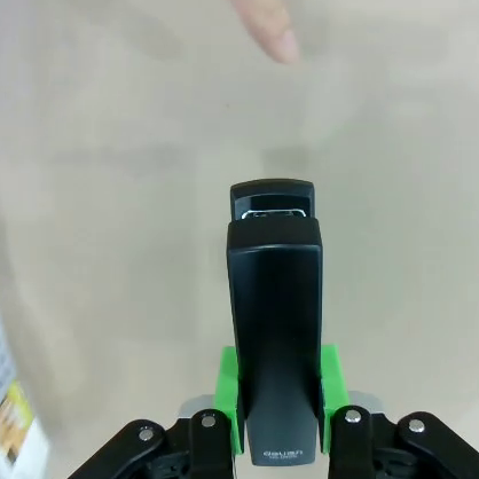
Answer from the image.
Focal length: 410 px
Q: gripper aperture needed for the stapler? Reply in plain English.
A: Measured across, the stapler comes to 25 mm.
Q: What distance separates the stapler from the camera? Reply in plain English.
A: The camera is separated from the stapler by 116 mm.
